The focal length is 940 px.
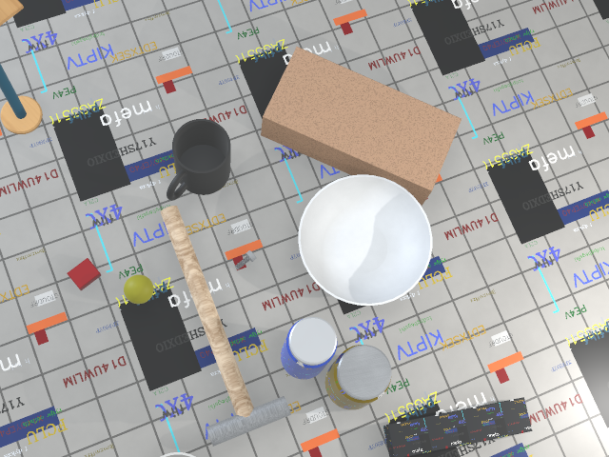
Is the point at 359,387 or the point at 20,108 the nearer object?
the point at 359,387

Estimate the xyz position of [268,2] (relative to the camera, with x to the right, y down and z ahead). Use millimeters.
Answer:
(-54, -344, 1435)

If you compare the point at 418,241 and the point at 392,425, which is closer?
the point at 392,425

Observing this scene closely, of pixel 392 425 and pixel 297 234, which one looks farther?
pixel 297 234

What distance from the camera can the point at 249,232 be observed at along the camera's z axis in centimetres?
133.7

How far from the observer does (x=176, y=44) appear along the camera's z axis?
1.404m

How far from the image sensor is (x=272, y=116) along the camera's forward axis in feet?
4.288

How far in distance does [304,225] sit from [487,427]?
14.51 inches

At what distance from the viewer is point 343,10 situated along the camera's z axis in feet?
4.730

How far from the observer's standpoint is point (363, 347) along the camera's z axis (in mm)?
1172

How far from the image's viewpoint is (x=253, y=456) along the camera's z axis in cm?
125.6

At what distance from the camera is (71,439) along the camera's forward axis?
4.081 feet

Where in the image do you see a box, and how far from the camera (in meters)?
[359,124], 1.314 meters

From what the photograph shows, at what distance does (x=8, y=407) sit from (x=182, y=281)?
28.0cm

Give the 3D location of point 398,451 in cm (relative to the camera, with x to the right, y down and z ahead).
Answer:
(12.3, 29.3, 123.5)

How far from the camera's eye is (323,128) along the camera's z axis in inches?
51.52

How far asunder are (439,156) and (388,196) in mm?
92

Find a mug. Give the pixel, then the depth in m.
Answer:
[200, 154], 1.358 m

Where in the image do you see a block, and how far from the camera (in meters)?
(84,274), 1.288 meters

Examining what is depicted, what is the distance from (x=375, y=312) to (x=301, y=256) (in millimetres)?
137

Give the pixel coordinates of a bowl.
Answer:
[364, 240]
